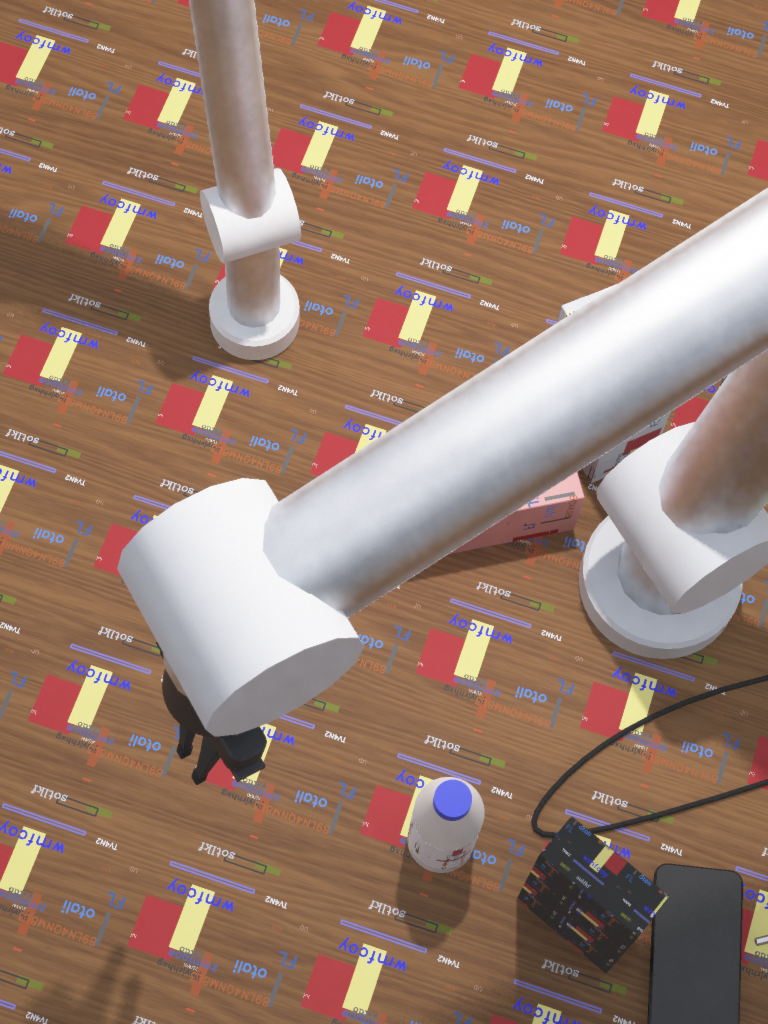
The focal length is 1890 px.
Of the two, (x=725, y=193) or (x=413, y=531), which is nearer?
(x=413, y=531)

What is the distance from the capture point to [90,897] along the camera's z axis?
5.148 feet

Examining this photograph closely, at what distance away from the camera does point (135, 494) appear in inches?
67.51

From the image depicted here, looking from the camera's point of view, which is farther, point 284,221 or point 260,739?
point 284,221

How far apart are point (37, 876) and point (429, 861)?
0.33 m

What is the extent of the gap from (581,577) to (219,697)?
64.0 cm

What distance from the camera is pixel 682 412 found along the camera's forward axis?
1772 mm

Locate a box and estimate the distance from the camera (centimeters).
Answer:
[590, 895], 142.5 centimeters

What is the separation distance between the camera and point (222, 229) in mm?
1582

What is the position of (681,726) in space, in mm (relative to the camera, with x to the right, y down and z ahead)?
(260, 187, 1650)

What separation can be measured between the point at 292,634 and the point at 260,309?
2.214 feet

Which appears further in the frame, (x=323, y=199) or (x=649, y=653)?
(x=323, y=199)

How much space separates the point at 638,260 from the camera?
1835mm

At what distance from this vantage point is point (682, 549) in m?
1.51

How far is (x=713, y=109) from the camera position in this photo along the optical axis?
6.264 feet

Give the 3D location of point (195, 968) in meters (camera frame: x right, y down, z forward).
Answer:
(-0.155, 0.374, 1.550)

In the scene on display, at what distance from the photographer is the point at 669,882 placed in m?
1.59

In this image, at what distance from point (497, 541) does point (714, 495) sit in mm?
292
